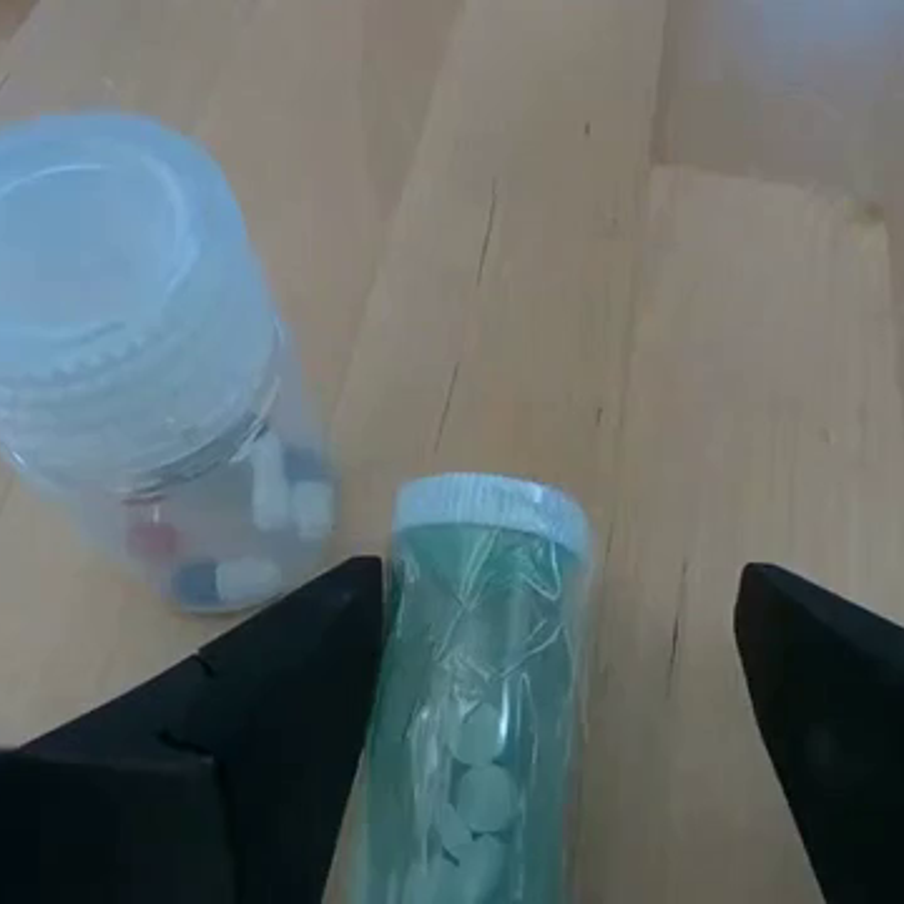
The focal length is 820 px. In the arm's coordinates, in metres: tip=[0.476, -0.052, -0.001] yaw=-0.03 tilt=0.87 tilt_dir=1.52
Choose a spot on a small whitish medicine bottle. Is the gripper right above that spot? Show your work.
Small whitish medicine bottle: pixel (71, 274)
Going straight down, the gripper lands at: (565, 602)
Gap right in the image ≈ -0.046 m
Gap up in the image ≈ 0.009 m
Image right, in the arm's axes = (cos(yaw), sin(yaw)) = (cos(-0.03), sin(-0.03)) = (1.000, -0.030)
Image up, in the arm's axes = (-sin(yaw), cos(yaw)) = (0.030, 1.000)
Move = gap right × image right + gap up × image up = -0.046 × (1.000, -0.030) + 0.009 × (0.030, 1.000) = (-0.046, 0.010) m
Goal = tip + move = (0.476, -0.052) + (-0.046, 0.010) = (0.430, -0.042) m
Distance to move = √((-0.046)² + 0.010²) = 0.047 m
Lined up (within 0.02 m)? 0.047 ≥ 0.02, so no
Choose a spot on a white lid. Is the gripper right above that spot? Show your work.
White lid: pixel (490, 500)
Going straight down, the gripper lands at: (565, 602)
Gap right in the image ≈ -0.011 m
Gap up in the image ≈ 0.008 m
Image right, in the arm's axes = (cos(yaw), sin(yaw)) = (cos(-0.03), sin(-0.03)) = (1.000, -0.030)
Image up, in the arm's axes = (-sin(yaw), cos(yaw)) = (0.030, 1.000)
Move = gap right × image right + gap up × image up = -0.011 × (1.000, -0.030) + 0.008 × (0.030, 1.000) = (-0.011, 0.008) m
Goal = tip + move = (0.476, -0.052) + (-0.011, 0.008) = (0.465, -0.044) m
Distance to move = √((-0.011)² + 0.008²) = 0.014 m
Lined up (within 0.02 m)? 0.014 < 0.02, so yes
